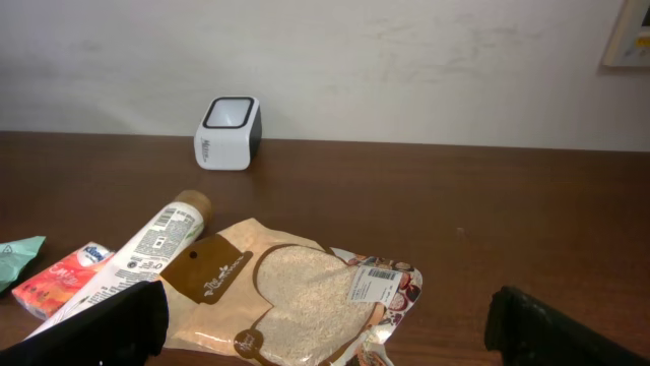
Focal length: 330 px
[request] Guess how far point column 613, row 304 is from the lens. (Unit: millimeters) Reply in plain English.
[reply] The estimated depth of point column 613, row 304 from the camera is 291 mm.
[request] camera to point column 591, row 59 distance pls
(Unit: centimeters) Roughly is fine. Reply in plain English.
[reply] The estimated depth of point column 591, row 59 from the camera is 49 cm.
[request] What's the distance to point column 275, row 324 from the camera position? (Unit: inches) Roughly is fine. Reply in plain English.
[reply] Along the camera's viewing axis, point column 275, row 324 is 10 in out.
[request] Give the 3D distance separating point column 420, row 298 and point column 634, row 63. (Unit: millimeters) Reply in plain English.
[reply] The real-world distance between point column 420, row 298 and point column 634, row 63 is approximately 476 mm.
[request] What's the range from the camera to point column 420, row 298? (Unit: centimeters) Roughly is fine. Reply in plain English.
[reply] Point column 420, row 298 has a depth from the camera of 30 cm.
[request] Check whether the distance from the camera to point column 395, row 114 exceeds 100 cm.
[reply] no
